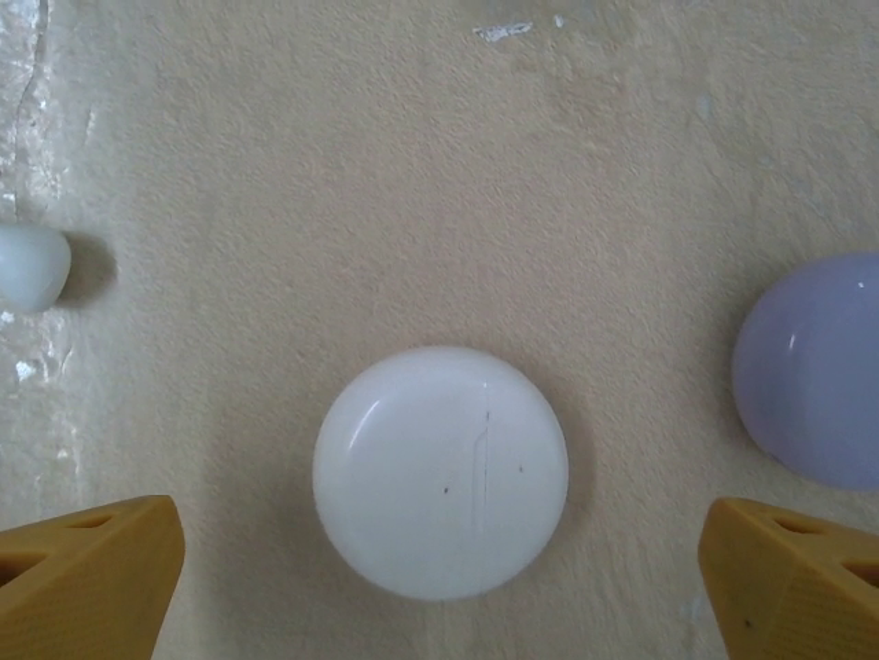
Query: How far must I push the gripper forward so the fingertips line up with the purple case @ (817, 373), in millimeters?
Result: Approximately 22 mm.
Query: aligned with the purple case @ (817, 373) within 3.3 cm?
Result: No.
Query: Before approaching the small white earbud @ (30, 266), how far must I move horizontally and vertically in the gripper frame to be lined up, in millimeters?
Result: 76 mm left and 38 mm up.
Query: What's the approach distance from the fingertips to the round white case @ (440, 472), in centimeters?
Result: Approximately 0.8 cm.
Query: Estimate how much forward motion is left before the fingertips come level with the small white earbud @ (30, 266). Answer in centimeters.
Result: Approximately 2.4 cm.
